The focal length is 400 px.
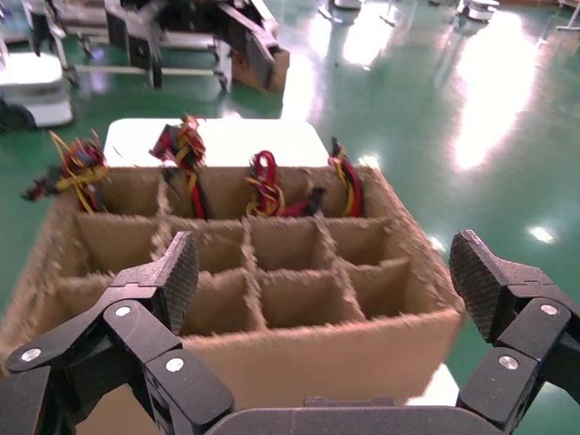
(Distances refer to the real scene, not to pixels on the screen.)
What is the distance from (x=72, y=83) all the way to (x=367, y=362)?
3.354 m

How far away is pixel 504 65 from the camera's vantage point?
15.708 feet

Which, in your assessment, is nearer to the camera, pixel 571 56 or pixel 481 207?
pixel 481 207

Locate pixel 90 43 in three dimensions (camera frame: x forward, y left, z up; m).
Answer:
(3.588, 1.802, 1.575)

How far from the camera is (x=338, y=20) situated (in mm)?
5343

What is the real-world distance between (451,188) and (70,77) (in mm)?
2922

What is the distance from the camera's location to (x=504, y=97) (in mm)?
4007

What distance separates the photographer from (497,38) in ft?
18.507

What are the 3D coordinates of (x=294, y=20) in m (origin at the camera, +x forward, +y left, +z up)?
(5.057, -0.055, 2.519)

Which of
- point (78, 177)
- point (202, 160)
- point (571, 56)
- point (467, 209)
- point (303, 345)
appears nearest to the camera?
point (303, 345)

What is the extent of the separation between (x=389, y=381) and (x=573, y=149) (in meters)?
3.772

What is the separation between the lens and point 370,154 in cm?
280.0

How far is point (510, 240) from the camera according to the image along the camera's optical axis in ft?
7.467

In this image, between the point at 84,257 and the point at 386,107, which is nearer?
the point at 84,257

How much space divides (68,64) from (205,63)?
1091 mm

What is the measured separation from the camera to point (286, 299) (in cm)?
42.9

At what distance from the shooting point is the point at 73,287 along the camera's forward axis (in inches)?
14.43

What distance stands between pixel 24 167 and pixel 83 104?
780 millimetres

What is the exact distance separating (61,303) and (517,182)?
304.7 cm

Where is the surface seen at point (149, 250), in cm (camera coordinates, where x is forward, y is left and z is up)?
(46.5, 16.4, -3.9)

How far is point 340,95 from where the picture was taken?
3.491 metres

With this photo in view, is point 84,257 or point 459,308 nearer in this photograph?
point 459,308

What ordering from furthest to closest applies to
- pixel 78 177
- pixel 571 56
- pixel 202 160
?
pixel 571 56 > pixel 202 160 > pixel 78 177
